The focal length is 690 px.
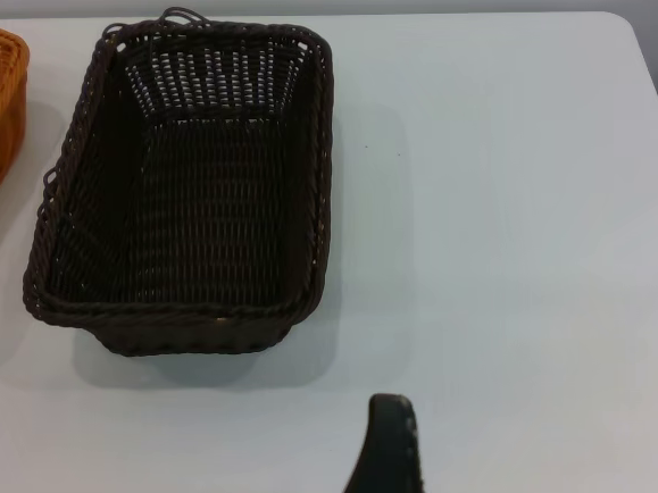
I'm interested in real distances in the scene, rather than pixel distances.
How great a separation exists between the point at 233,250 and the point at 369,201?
0.410ft

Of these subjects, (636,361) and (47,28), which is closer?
(636,361)

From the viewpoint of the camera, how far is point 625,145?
621 millimetres

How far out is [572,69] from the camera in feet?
2.22

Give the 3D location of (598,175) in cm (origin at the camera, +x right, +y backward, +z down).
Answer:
(23.1, -60.3, -6.1)

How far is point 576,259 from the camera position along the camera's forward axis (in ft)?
1.82

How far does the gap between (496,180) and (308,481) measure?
0.989 ft

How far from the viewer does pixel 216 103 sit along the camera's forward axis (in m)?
0.63

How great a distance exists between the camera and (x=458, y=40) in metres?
0.70

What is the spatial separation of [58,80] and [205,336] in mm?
356

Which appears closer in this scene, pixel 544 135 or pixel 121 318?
pixel 121 318

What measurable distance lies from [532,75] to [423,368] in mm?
330

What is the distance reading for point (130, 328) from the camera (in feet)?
1.45

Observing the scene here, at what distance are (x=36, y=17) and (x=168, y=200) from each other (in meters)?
0.34

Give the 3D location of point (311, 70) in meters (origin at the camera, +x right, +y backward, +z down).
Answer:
(-0.014, -0.573, -0.145)

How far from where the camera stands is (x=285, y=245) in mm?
546

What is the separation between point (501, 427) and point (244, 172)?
0.30 meters

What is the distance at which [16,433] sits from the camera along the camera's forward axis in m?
0.48

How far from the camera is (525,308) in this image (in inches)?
20.89

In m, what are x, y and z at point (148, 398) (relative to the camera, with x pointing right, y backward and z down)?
(-0.129, -0.494, 0.109)
